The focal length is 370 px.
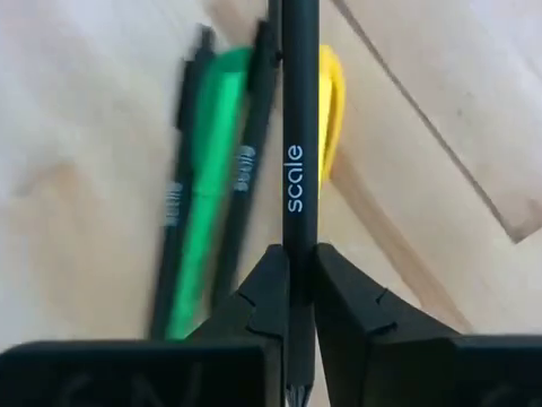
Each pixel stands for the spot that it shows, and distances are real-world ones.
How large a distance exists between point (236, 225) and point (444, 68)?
0.10m

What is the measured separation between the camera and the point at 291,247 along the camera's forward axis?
10.0cm

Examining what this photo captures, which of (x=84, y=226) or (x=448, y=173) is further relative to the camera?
(x=84, y=226)

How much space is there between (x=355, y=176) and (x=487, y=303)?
0.07m

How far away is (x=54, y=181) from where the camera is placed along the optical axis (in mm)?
168

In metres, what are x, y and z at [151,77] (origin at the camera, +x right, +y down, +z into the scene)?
(-0.052, -0.055, 0.160)

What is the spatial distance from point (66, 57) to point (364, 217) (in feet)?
0.49

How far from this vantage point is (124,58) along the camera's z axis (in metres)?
0.16

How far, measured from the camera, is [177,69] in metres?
0.16

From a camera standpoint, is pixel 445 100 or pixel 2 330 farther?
pixel 2 330

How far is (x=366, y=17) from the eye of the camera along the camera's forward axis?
0.15 meters

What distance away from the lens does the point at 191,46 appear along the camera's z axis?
0.517 feet

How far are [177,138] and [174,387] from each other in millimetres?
134

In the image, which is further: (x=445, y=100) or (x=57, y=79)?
(x=57, y=79)

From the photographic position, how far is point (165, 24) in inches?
6.25

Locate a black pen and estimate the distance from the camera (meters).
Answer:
[297,102], 0.099 meters

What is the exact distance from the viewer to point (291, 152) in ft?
0.33

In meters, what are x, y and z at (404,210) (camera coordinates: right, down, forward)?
(0.054, 0.003, 0.148)
